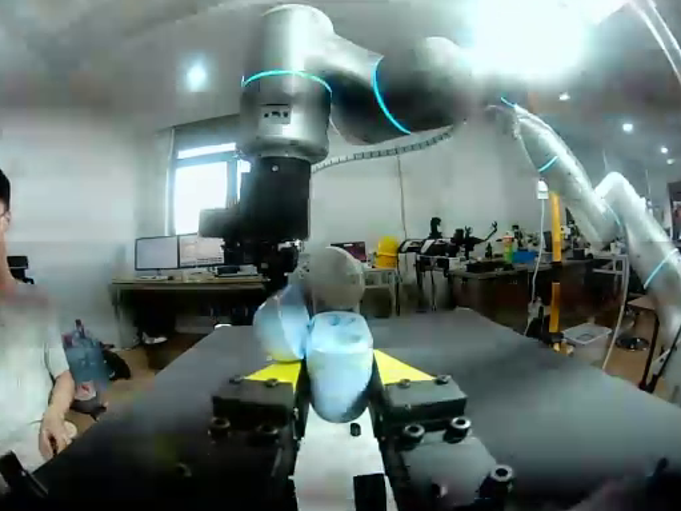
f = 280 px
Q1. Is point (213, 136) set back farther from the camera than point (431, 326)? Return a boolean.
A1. True

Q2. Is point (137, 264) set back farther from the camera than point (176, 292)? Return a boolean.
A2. False

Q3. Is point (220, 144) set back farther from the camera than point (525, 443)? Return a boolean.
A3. True

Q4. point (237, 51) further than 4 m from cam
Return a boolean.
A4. False

